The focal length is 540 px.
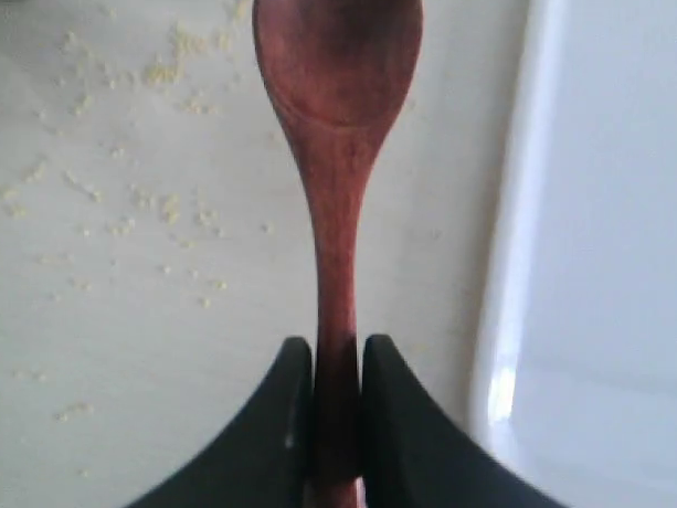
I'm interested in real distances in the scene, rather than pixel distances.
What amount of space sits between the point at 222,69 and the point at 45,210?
0.067 meters

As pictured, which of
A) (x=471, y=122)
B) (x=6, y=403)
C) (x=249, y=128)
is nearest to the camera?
(x=6, y=403)

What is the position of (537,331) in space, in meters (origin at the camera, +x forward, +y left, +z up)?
(0.186, -0.067, -0.026)

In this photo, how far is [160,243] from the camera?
15.8 centimetres

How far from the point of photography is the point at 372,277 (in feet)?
0.570

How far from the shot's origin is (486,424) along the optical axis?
0.568ft

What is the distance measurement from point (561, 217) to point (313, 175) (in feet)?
0.401

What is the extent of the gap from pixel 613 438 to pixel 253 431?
15.5 centimetres

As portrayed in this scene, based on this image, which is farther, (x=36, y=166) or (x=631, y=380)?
(x=631, y=380)

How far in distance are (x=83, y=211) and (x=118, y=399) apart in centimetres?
5.3

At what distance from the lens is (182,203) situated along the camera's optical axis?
16.1 centimetres

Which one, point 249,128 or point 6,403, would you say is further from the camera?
point 249,128

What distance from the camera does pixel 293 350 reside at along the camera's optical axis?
108 millimetres

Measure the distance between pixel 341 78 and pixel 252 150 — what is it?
2.65 inches

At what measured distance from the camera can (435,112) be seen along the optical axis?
0.189m

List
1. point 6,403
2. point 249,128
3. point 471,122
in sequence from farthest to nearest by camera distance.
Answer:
point 471,122 > point 249,128 > point 6,403

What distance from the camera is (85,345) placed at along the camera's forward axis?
0.150m

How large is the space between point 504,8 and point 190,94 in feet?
0.398

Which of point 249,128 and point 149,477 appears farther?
point 249,128

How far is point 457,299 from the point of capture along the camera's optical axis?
18.0 centimetres

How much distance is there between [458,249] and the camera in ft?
0.601

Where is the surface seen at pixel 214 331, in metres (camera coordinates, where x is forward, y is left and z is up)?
(0.159, 0.036, -0.022)

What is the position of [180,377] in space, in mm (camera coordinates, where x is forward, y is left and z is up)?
(155, 44, -34)
